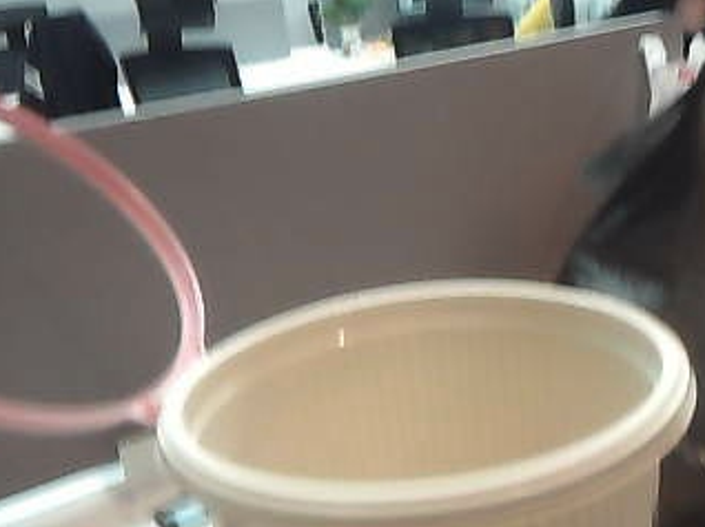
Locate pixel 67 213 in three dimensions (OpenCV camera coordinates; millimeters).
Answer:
(-245, -43, 898)

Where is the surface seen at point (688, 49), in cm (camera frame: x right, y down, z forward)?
(42.5, -27.1, 125.2)

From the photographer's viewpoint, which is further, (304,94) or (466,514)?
(304,94)

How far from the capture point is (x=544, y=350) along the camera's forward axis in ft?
1.823

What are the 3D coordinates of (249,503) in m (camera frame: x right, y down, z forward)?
(-0.041, 0.096, 0.405)

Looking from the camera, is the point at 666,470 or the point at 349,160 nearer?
the point at 666,470

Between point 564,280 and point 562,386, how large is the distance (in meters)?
0.186

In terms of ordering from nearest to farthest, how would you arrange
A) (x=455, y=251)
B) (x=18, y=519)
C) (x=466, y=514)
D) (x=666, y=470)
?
(x=466, y=514) → (x=666, y=470) → (x=18, y=519) → (x=455, y=251)

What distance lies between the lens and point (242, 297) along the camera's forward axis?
3.279 ft

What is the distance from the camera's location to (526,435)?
570mm

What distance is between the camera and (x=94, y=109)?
331.2 cm

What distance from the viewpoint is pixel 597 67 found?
116.5 centimetres

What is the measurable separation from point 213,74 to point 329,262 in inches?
107.65

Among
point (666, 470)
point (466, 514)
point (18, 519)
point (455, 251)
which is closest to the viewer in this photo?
point (466, 514)

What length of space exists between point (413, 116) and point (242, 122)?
0.192 meters

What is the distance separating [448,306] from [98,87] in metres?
2.926

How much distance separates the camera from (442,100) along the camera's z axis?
1.067 m

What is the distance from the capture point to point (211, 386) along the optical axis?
532 millimetres

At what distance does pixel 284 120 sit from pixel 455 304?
1.477ft

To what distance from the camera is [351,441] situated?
0.586 m

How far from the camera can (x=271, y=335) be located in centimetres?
56.7

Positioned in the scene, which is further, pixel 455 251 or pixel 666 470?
pixel 455 251

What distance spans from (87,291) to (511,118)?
1.622 feet
